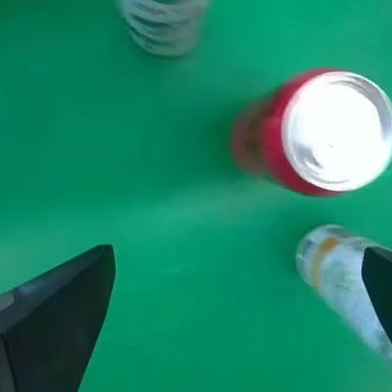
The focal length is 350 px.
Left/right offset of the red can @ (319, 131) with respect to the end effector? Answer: right: 4.1 cm
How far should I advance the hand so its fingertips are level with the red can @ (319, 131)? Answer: 6.8 cm
